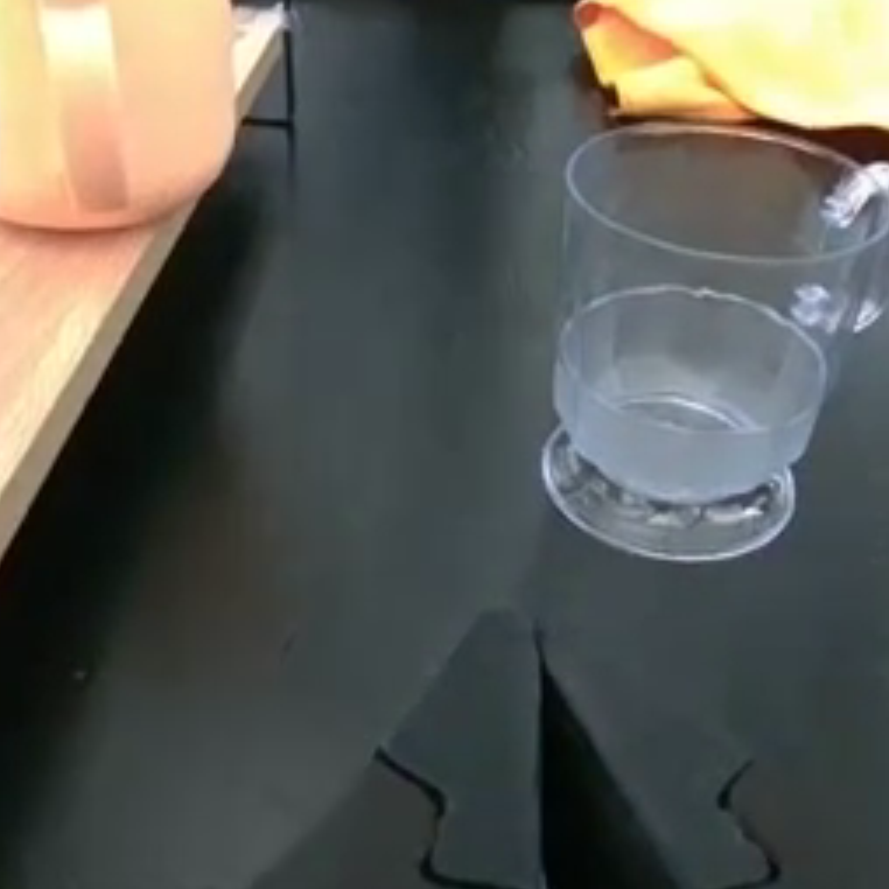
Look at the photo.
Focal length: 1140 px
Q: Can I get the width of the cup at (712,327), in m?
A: About 0.065 metres
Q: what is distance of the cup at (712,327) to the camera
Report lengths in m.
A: About 0.246 metres
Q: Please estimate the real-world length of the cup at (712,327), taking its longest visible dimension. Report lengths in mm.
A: About 107 millimetres
